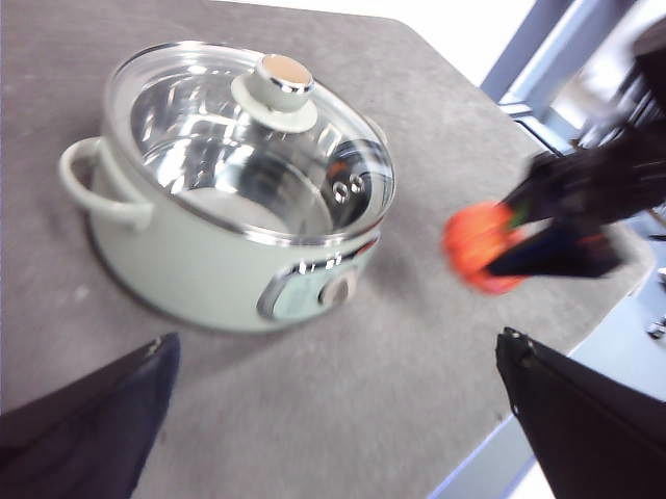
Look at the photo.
Could you work out how far sideways the hand needs to shift to line up with the pot at (224, 218)? (Unit: cm) Tell me briefly. -> Probably 7.6 cm to the left.
How much does the wrist need to advance for the fingertips to be even with the pot at (224, 218)? (Unit: cm) Tell me briefly. -> Around 18.3 cm forward.
